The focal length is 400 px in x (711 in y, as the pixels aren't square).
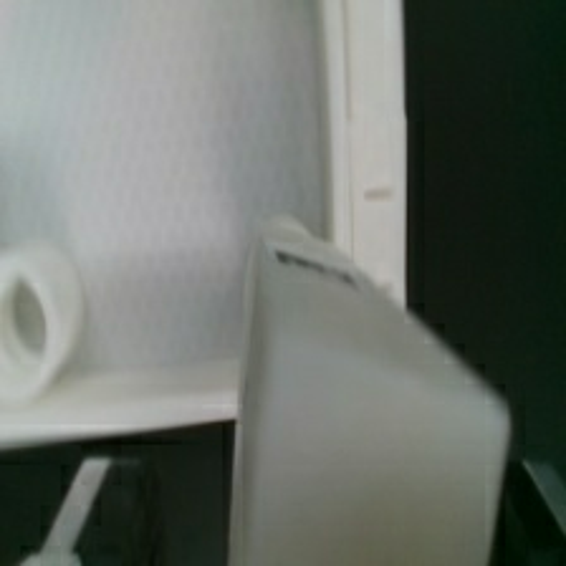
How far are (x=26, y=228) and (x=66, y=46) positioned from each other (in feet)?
0.152

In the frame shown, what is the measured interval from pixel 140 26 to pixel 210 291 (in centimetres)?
6.8

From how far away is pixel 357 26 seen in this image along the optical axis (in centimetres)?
14.7

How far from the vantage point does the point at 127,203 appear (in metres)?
0.171

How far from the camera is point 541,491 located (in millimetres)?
74

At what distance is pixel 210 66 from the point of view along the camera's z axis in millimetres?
168

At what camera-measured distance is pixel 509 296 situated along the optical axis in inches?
7.52

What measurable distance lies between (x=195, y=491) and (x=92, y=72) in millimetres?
113

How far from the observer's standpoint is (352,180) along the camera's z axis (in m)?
0.152

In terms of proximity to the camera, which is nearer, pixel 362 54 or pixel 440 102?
pixel 362 54

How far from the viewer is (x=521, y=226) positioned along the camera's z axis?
188mm

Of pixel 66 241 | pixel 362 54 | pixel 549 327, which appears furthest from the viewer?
pixel 549 327

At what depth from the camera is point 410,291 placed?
18.7 cm

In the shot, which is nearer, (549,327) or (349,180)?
(349,180)

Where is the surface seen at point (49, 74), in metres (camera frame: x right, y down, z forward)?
(-0.097, -0.047, 0.163)

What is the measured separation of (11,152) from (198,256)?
79 mm

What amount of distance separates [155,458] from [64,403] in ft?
0.144

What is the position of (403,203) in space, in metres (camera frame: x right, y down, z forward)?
(0.045, -0.016, 0.154)

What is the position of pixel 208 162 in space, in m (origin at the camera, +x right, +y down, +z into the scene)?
(-0.034, -0.028, 0.172)

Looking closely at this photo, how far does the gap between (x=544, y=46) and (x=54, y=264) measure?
217mm

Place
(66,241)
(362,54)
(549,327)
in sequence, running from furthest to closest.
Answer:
(549,327), (66,241), (362,54)

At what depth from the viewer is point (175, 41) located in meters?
0.166
